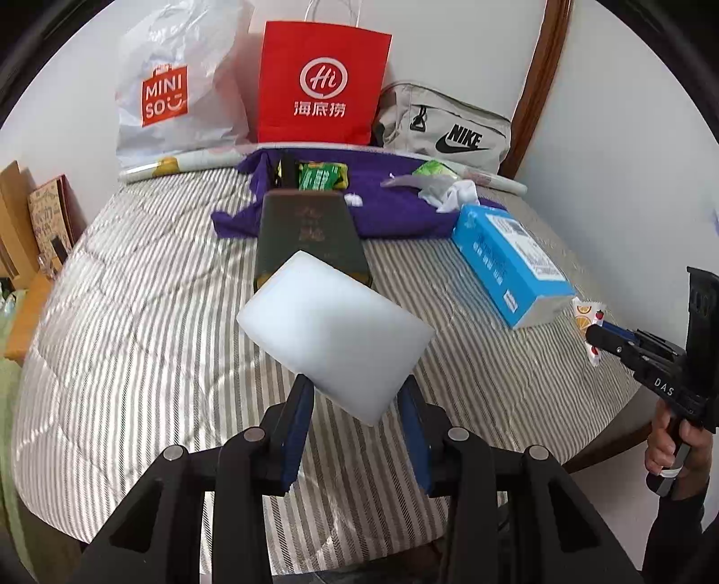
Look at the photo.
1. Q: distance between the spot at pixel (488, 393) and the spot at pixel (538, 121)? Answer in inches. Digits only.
33.2
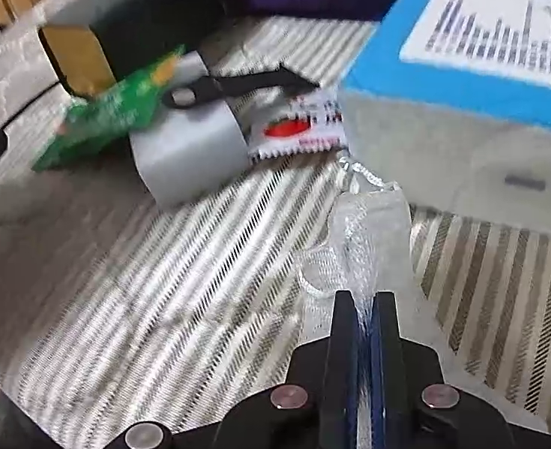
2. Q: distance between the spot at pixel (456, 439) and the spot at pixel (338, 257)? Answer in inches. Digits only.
3.7
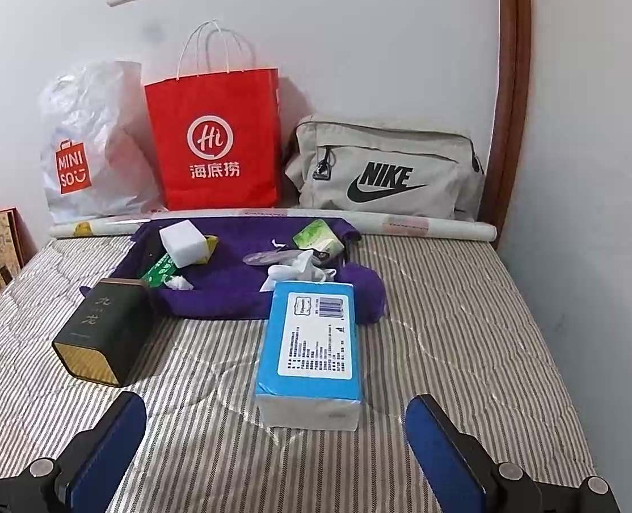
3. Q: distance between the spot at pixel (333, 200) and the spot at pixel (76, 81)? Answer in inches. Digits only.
21.5
